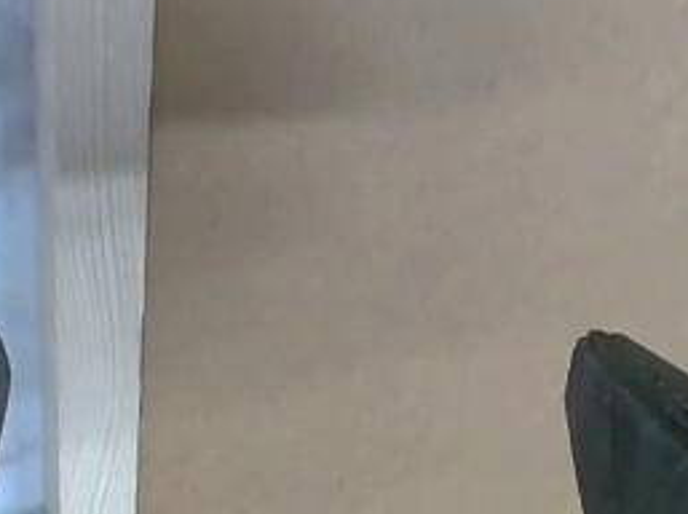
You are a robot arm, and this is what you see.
### What depth does the camera see the pine moulding seen at (x=95, y=244) at, in centimetres? Roughly is fine.
~17 centimetres

### How much distance lies between the pine moulding seen at (x=95, y=244) and point (x=215, y=362), point to point, in centimetres? Roughly is fine.
~5 centimetres

### What depth does the camera see point (x=145, y=325) at, in centimetres? Roughly is fine.
~20 centimetres

### Which object, point (x=215, y=362) or point (x=440, y=499), has more distance to the camera?
Point (x=440, y=499)

### How far from the camera would you say point (x=290, y=459) is, in centimetres? Roughly is fine.
~24 centimetres

### Where along the depth axis is point (x=327, y=392), counting from the camera, in centimetres? Roughly is fine.
~23 centimetres

### depth of point (x=49, y=504)
Measure in centimetres. Roughly is fine.
~21 centimetres

### Point (x=485, y=271) is how far from the camera, in centimetres? Roughly is fine.
~23 centimetres

